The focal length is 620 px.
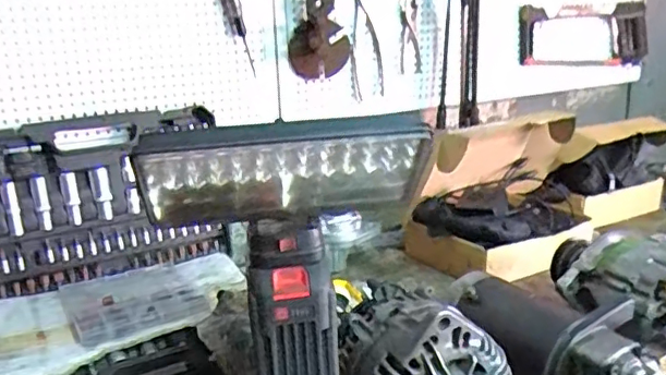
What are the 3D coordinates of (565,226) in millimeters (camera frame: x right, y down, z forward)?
(414, 69, 1115)

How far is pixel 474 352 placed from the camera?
598 millimetres

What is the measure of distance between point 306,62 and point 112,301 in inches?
20.13

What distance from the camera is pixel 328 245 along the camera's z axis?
106.4 centimetres

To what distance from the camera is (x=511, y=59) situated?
133.9 centimetres

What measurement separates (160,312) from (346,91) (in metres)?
0.555

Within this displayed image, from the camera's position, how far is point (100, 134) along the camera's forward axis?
0.935 meters

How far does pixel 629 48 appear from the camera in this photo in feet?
4.928

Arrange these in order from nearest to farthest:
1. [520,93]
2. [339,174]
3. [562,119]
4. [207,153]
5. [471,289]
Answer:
[207,153] < [339,174] < [471,289] < [562,119] < [520,93]

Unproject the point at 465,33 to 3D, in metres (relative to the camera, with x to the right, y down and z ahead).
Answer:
(0.265, -0.307, 1.238)

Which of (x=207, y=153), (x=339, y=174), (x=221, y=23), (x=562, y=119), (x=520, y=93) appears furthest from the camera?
(x=520, y=93)

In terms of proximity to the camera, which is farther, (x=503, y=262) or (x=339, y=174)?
(x=503, y=262)

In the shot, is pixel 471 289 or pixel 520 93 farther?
pixel 520 93

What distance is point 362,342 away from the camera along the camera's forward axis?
2.039 ft

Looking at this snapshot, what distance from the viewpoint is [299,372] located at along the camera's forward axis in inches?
21.56

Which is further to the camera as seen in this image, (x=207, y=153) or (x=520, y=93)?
(x=520, y=93)

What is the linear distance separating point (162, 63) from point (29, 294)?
394mm

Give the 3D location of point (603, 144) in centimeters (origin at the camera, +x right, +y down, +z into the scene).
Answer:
(52.0, -8.3, 120.4)

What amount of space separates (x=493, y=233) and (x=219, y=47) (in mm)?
555

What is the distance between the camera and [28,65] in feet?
2.838

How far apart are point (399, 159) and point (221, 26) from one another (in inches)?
24.77

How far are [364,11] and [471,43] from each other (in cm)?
23.8

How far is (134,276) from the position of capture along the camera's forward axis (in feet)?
3.123
